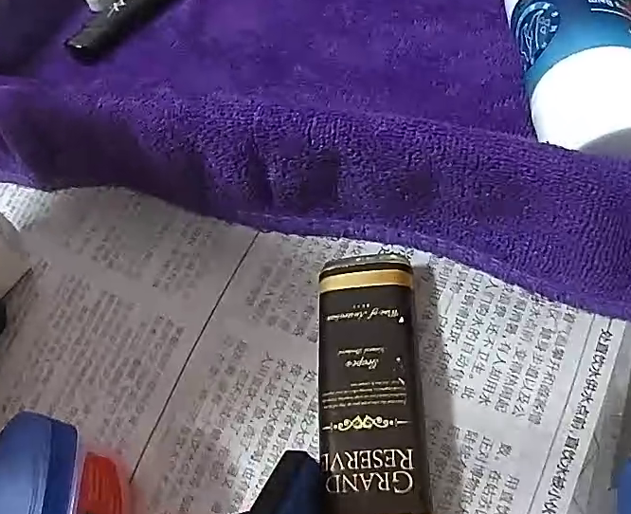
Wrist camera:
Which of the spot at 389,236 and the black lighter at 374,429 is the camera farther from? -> The spot at 389,236.
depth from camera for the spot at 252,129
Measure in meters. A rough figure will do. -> 0.13 meters.
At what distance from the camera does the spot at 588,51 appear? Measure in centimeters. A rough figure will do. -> 12 centimeters.
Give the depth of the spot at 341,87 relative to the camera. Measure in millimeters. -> 176 millimeters.
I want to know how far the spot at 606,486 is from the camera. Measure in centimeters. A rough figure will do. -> 10 centimeters.
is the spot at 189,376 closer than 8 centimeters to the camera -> No.
